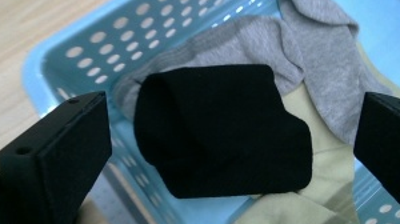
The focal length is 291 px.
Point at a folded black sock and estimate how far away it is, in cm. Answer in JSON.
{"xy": [222, 127], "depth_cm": 17.5}
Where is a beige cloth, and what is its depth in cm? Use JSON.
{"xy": [292, 219], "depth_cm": 20.4}
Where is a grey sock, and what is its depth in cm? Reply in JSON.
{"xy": [320, 57], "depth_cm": 22.8}
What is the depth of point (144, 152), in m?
0.186
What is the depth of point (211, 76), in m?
0.184
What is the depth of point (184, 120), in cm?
16.5
